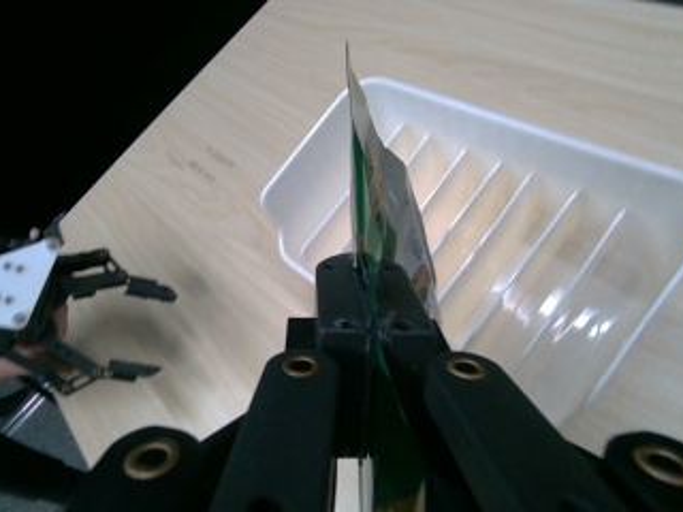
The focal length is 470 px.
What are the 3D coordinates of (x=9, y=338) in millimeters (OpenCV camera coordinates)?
(-232, 58, 307)

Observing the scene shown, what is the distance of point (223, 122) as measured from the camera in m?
0.516

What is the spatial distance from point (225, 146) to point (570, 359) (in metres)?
0.384

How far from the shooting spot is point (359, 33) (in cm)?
50.0

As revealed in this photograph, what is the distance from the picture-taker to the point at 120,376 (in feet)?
1.127

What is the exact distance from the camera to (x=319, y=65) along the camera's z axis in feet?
1.643

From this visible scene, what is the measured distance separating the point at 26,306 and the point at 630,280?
0.389 meters

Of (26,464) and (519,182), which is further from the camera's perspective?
(26,464)

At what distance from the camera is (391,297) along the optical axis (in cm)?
9.3

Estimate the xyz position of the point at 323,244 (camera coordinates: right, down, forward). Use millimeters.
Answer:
(-13, -8, 331)

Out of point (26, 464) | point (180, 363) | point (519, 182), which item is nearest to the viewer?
point (519, 182)

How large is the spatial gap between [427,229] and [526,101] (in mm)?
165

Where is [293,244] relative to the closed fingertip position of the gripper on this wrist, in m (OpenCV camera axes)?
(-0.037, -0.015, 0.235)

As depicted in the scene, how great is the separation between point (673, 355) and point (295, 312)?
0.825 ft

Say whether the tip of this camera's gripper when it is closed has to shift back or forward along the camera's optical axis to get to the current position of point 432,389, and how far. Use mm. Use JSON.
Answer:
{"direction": "back", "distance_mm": 43}

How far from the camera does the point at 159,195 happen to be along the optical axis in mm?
504

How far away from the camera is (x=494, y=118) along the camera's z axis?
28.5 cm

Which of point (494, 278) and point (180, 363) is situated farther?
point (180, 363)

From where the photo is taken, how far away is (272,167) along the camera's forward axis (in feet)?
1.512

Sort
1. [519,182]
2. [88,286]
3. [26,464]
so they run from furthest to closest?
[26,464]
[88,286]
[519,182]

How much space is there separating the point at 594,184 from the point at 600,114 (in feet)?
0.409

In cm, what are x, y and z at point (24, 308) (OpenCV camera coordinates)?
(-20.7, 3.4, 28.8)

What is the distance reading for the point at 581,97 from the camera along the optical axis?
0.376 m

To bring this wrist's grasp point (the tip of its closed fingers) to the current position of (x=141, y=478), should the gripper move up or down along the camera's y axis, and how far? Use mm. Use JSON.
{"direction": "down", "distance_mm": 18}

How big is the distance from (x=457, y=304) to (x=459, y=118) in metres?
0.119

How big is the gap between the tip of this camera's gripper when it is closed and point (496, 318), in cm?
23.4
